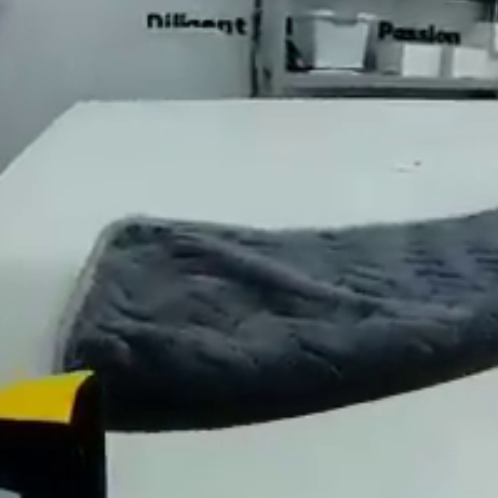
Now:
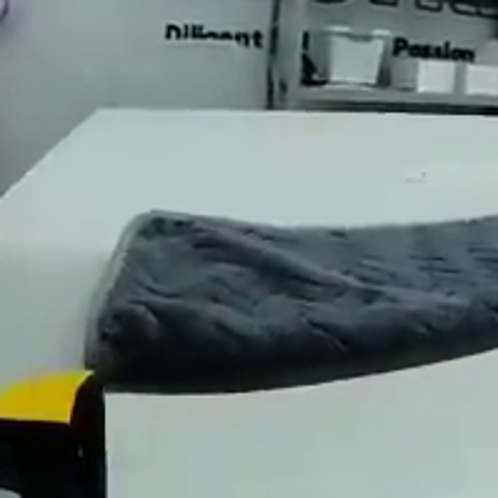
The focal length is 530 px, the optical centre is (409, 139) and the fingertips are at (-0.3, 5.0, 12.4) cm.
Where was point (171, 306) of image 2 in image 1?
[145, 331]
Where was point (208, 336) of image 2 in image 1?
[188, 365]
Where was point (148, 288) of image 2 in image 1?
[120, 309]
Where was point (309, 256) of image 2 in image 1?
[296, 264]
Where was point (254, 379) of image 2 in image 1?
[241, 409]
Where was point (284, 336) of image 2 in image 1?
[270, 362]
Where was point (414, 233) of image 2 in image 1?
[408, 233]
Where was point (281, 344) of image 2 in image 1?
[268, 370]
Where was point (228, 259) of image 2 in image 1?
[209, 270]
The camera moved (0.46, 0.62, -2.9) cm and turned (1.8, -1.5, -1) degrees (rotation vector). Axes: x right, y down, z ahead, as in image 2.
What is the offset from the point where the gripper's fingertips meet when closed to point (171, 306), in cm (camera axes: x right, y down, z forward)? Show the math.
In image 1: (145, 331)
Lens distortion: too large to triangulate
Estimated depth: about 22.0 cm
Right of the camera: about -11.1 cm
Down from the camera: about 7.8 cm
From the fingertips = (right, down, depth) - fingertips = (-11.1, 7.8, 22.0) - (-0.3, 5.0, 12.4) = (-10.8, 2.8, 9.6) cm
Between the fingers? no
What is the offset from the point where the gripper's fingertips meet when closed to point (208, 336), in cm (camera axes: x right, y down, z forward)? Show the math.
In image 1: (188, 365)
Lens distortion: too large to triangulate
Estimated depth: about 21.1 cm
Right of the camera: about -8.9 cm
Down from the camera: about 8.7 cm
From the fingertips = (right, down, depth) - fingertips = (-8.9, 8.7, 21.1) - (-0.3, 5.0, 12.4) = (-8.6, 3.7, 8.7) cm
Between the fingers? no
